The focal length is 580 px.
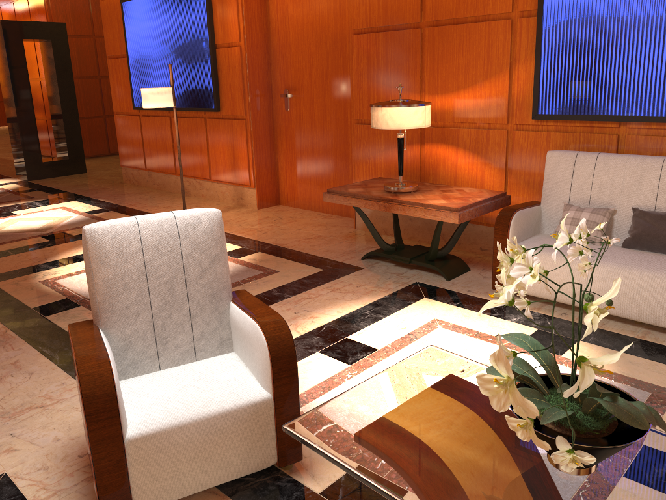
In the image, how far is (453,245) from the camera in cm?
446

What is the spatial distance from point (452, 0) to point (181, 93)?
3928mm

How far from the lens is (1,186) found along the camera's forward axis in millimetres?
9018

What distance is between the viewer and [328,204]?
21.1 ft

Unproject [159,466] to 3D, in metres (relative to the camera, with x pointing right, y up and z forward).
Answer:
(-0.59, -0.81, 1.95)

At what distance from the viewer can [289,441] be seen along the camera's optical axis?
7.18ft

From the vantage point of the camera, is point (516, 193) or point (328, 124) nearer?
point (516, 193)

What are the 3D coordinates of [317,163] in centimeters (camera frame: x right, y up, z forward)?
(-18, 70, 641)

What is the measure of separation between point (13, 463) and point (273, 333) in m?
1.24

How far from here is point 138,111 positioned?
8.14 meters

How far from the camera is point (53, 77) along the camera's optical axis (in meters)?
9.59

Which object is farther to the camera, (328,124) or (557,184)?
(328,124)

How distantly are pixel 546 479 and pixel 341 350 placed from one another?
6.07 ft

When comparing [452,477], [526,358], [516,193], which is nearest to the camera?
[452,477]

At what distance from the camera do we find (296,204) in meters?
6.79

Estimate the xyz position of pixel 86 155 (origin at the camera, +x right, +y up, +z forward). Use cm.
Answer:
(-513, 148, 1201)

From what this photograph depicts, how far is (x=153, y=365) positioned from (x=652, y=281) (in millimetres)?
2659

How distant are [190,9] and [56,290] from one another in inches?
153

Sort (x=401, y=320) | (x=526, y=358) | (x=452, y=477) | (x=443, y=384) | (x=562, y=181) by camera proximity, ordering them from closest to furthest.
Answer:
(x=452, y=477) → (x=443, y=384) → (x=526, y=358) → (x=401, y=320) → (x=562, y=181)

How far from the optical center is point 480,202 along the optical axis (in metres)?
4.05

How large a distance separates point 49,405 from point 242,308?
121cm

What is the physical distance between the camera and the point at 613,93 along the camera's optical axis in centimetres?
378

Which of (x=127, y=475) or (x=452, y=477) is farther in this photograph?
(x=127, y=475)
